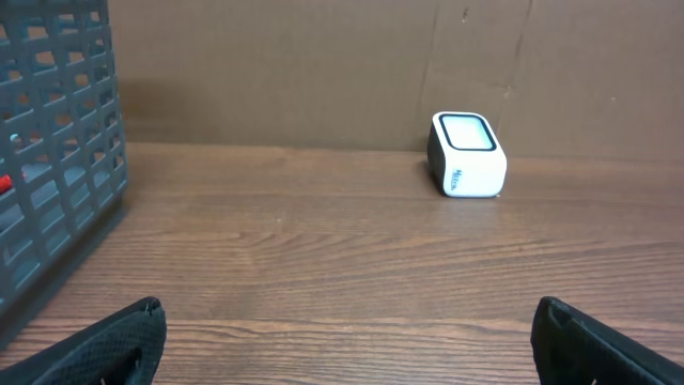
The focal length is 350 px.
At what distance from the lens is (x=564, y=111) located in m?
0.614

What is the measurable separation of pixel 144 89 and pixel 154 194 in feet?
0.731

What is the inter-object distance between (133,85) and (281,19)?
270 millimetres

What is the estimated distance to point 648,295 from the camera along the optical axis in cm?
34.7

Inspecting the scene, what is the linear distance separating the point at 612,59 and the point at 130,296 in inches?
29.93

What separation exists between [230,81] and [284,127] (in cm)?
11.6

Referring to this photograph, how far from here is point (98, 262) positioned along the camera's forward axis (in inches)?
13.45

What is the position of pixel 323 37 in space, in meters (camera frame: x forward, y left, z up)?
(0.543, 0.031, 0.244)

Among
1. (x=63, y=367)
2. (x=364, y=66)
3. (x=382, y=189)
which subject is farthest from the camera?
(x=364, y=66)

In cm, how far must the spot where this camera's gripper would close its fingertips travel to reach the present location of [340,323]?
21.6

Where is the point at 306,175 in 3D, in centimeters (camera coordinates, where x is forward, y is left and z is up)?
(53.1, 5.6, 2.7)

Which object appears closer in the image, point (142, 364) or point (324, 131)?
point (142, 364)

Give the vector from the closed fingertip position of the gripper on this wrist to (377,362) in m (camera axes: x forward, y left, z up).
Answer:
(0.173, -0.028, -0.097)

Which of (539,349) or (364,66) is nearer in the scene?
(539,349)

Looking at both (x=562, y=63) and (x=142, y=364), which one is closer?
(x=142, y=364)

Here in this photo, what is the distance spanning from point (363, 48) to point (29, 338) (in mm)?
525

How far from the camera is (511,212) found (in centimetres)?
47.1

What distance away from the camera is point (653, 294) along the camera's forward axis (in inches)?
13.75

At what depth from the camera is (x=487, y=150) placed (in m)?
0.487

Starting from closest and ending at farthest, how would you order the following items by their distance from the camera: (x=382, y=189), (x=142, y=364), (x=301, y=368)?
1. (x=142, y=364)
2. (x=301, y=368)
3. (x=382, y=189)

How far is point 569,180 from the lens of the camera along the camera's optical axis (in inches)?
22.36

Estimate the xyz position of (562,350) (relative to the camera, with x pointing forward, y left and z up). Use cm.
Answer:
(7.5, -4.8, -3.4)

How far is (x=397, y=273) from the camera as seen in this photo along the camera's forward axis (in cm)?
35.6

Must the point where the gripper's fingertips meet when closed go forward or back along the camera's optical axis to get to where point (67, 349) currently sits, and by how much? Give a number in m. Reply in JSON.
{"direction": "back", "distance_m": 0.028}

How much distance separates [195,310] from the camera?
0.299m

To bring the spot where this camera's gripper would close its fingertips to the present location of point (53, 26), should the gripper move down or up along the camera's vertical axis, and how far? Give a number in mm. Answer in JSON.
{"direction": "up", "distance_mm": 159}

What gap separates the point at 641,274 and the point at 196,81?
2.166ft
